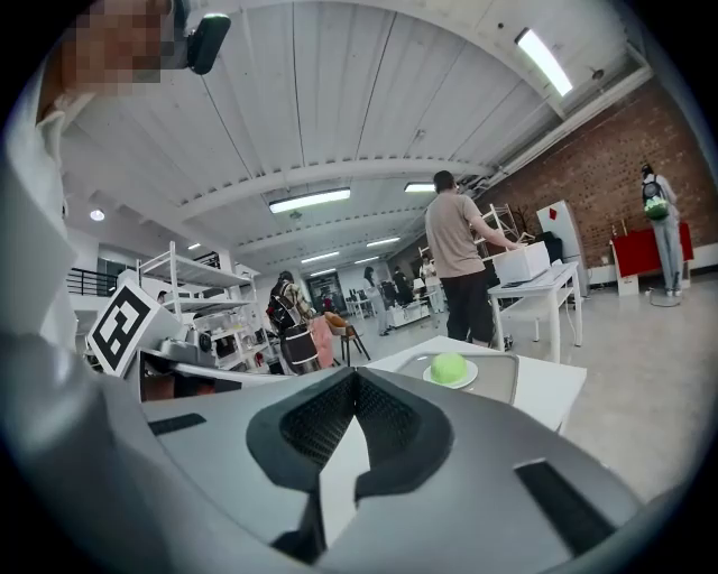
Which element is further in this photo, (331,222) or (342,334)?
(331,222)

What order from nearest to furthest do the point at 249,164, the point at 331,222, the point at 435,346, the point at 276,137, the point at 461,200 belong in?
1. the point at 435,346
2. the point at 461,200
3. the point at 276,137
4. the point at 249,164
5. the point at 331,222

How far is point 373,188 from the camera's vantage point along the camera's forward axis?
2909 millimetres

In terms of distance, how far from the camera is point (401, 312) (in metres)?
3.76

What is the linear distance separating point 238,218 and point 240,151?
4.715ft

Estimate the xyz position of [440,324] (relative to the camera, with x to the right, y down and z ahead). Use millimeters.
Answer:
(1618, 808, 3061)

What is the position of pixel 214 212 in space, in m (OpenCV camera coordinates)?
(-2.260, -1.125, 2.102)

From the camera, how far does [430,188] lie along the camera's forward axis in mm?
2666

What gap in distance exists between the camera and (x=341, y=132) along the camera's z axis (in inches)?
61.30

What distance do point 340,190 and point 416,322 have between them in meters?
3.17

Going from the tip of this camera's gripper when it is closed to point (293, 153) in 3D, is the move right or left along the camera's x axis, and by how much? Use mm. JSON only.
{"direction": "left", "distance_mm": 757}

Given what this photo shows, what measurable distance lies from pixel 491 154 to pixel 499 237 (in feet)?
9.45

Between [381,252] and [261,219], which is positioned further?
[381,252]

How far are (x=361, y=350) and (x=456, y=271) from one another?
2.36 metres

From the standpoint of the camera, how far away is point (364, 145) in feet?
6.00

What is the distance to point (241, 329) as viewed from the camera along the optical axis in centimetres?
208.2

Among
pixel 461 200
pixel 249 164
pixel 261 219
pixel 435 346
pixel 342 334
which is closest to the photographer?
pixel 435 346

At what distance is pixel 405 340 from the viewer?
2.92 meters

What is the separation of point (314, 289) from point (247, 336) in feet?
8.94

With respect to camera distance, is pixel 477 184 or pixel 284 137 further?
pixel 477 184

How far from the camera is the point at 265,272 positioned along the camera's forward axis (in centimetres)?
493.0

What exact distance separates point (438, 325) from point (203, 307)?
3868 millimetres

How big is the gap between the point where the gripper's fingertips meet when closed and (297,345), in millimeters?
469

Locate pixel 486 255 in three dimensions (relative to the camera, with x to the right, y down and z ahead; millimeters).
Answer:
(3042, -665, 3405)

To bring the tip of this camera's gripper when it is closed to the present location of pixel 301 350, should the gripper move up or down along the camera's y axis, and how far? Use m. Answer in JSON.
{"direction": "down", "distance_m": 0.163}

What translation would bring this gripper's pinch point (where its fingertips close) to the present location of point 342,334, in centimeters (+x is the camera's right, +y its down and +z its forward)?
(-21.0, 71.4, 234.8)

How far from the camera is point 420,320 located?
151.03 inches
